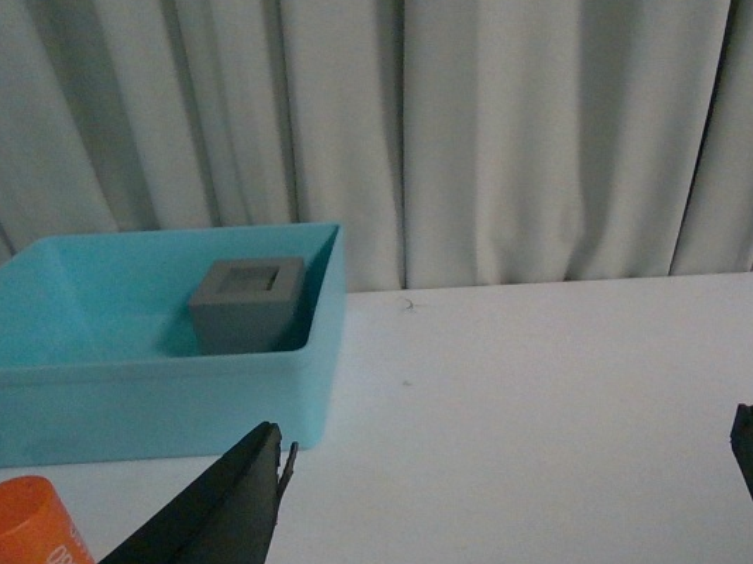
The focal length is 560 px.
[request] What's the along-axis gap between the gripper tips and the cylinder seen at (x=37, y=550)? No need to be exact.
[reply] around 12 centimetres
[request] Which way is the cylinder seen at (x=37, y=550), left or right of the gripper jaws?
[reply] left
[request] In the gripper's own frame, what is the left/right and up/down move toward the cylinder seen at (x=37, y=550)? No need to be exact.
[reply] 23 centimetres to the left and 21 centimetres down
